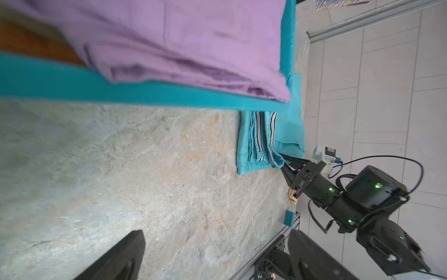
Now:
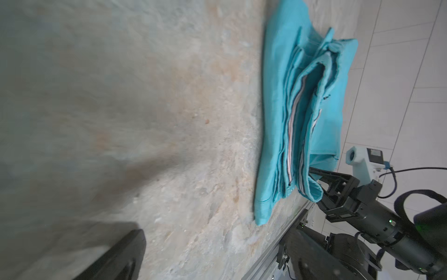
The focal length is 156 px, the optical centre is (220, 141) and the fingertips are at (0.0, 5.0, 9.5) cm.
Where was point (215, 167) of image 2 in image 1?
[189, 208]
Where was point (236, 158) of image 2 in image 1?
[203, 201]
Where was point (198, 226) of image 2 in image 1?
[180, 244]
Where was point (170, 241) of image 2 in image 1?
[163, 251]
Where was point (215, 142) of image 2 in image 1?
[188, 195]
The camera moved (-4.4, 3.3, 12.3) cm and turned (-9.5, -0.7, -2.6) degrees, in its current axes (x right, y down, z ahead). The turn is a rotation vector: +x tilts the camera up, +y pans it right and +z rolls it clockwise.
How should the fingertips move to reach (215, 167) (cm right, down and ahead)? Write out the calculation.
Same point in image 1: (189, 208)
Lens distortion: small
Corrected for the turn = (189, 208) rotated by (9.5, 0.7, 2.6) degrees = (190, 178)
Disparity in x = 190 - 215 = -25 px
Pixels from centre = 190 - 220 = -30 px
Depth = (focal length * move right - pixels from centre * move ahead) / disparity = (156 * (-4.4) - (-30) * 12.3) / (-25) = (-686.4 - (-369)) / (-25) = -317.4 / (-25) = 12.7 cm
Right of the camera = (x - centre x) * depth / focal length = (215 - 220) * 12.7 / 156 = -0.4 cm
Down from the camera = (y - centre y) * depth / focal length = (167 - 141) * 12.7 / 156 = 2.1 cm
From the fingertips = (right, down, depth) - fingertips = (-0.4, 2.1, 12.7) - (0.0, 5.0, 9.5) = (-0.4, -2.9, 3.2) cm
Is that point where the fingertips would close? no
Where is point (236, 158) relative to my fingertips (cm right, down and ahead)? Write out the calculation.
Same point in image 1: (203, 201)
Lens distortion: small
Corrected for the turn = (203, 201) rotated by (9.5, 0.7, 2.6) degrees = (204, 172)
Disparity in x = 204 - 236 = -32 px
Pixels from centre = 204 - 220 = -16 px
Depth = (focal length * move right - pixels from centre * move ahead) / disparity = (156 * (-4.4) - (-16) * 12.3) / (-32) = (-686.4 - (-196.8)) / (-32) = -489.6 / (-32) = 15.3 cm
Right of the camera ≈ 1.6 cm
Down from the camera ≈ 1.5 cm
From the fingertips = (right, down, depth) - fingertips = (1.6, 1.5, 15.3) - (0.0, 5.0, 9.5) = (1.6, -3.5, 5.8) cm
Is that point where the fingertips would close? no
